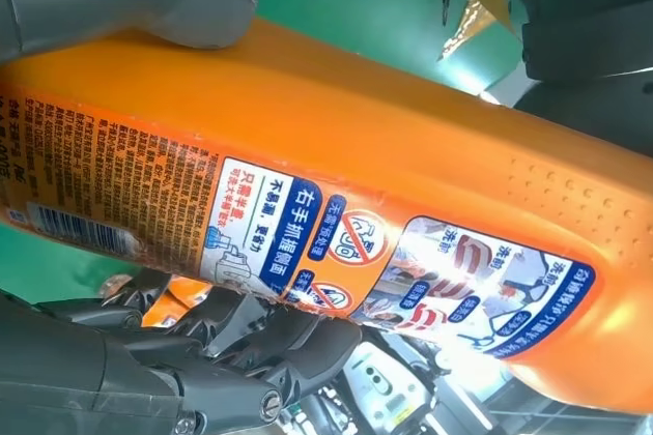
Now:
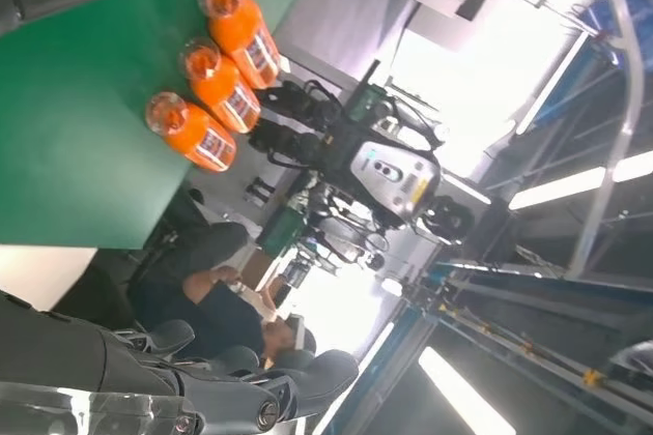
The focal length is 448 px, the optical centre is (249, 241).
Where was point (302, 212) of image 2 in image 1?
hidden
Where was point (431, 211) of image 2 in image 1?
out of view
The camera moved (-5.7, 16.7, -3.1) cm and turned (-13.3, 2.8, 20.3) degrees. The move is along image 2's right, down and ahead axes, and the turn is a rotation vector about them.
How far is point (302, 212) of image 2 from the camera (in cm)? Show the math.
In image 1: hidden, so can't triangulate
Estimated depth ≈ 168.3 cm
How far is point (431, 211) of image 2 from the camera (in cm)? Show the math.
In image 1: out of view, so can't triangulate
Estimated depth ≈ 133.7 cm
